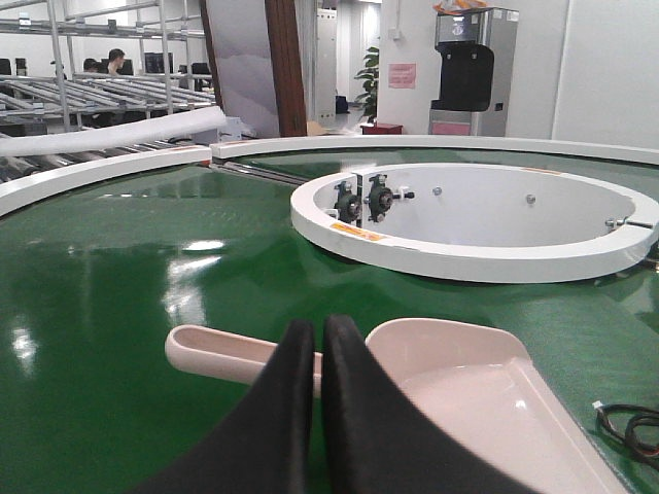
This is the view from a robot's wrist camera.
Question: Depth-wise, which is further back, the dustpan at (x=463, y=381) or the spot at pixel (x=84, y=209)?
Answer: spot at pixel (x=84, y=209)

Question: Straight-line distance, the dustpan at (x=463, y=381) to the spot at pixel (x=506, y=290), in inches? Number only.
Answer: 8.1

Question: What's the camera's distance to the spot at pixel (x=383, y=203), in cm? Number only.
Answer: 110.0

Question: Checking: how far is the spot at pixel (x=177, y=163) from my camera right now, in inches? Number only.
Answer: 52.5

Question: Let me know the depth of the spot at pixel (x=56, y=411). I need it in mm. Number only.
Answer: 390

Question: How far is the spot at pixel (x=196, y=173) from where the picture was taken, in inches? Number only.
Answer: 49.3

